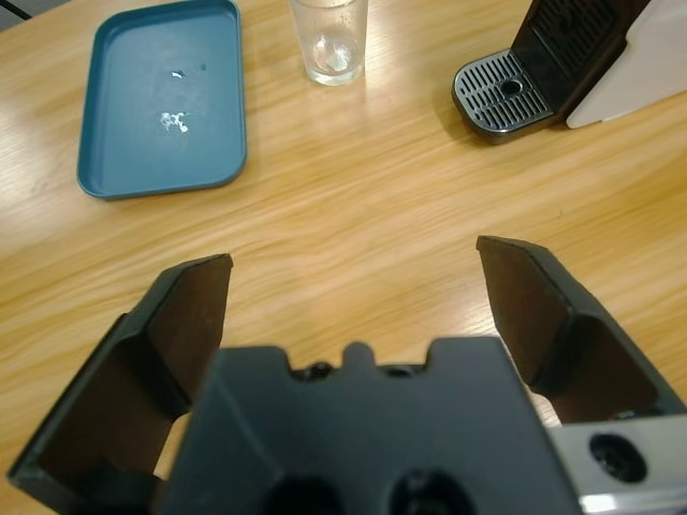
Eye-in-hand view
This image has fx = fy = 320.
Query: what depth is the tumbler seen at (330, 44) at
Report lengths in centimeters.
Result: 29.0
Query: am i right that pixel (557, 244) is further from camera than pixel (131, 65)
Yes or no?
Result: no
Query: What's the distance from my viewpoint to pixel (253, 317), in centimeters?
Result: 28.6
Query: How much is the distance from pixel (544, 351) to the tumbler seen at (330, 44), in centimeters?
Result: 31.9
